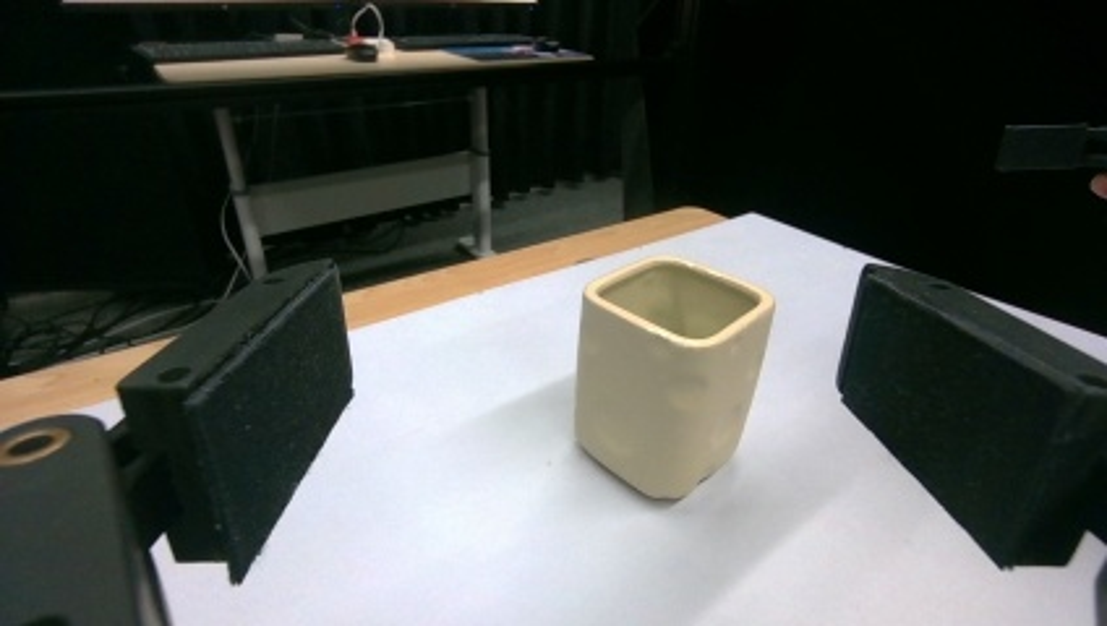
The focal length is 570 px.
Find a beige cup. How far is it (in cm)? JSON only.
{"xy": [706, 316], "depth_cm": 33.3}
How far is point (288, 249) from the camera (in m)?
2.166
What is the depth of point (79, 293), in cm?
185.2
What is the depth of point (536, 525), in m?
0.299
